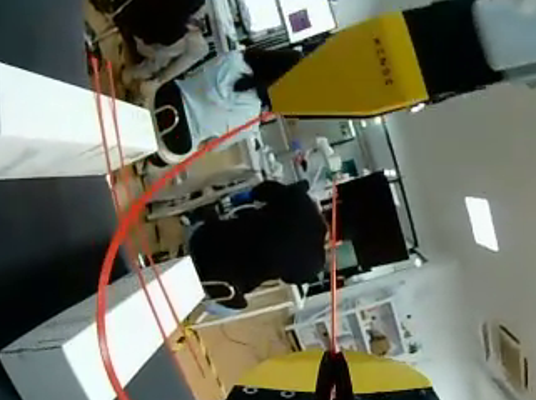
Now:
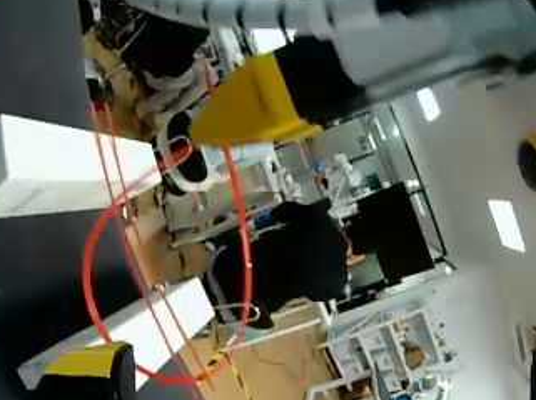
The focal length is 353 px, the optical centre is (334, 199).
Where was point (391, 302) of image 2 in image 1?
[360, 290]
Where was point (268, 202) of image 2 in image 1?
[247, 180]
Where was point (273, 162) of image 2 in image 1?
[256, 140]
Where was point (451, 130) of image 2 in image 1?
[437, 125]
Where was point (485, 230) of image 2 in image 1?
[458, 226]
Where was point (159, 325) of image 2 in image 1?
[152, 306]
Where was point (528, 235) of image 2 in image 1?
[502, 235]
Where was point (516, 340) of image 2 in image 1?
[482, 338]
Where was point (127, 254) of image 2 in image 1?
[121, 226]
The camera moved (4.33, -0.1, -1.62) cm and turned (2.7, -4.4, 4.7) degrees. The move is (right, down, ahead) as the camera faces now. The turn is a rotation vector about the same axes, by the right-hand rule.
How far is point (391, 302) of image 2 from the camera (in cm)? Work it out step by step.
Match in image 1: (360, 290)
Lens distortion: small
Corrected for the turn = (360, 290) rotated by (-2.7, 4.4, -4.7) degrees = (396, 305)
Shift in x = 396 - 391 = 5 px, too small to triangulate
Depth ~ 489.1 cm
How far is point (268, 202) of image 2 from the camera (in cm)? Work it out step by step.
Match in image 1: (247, 180)
Lens distortion: small
Corrected for the turn = (247, 180) rotated by (-2.7, 4.4, -4.7) degrees = (275, 203)
Shift in x = 275 - 268 = 7 px, too small to triangulate
Depth ~ 197.1 cm
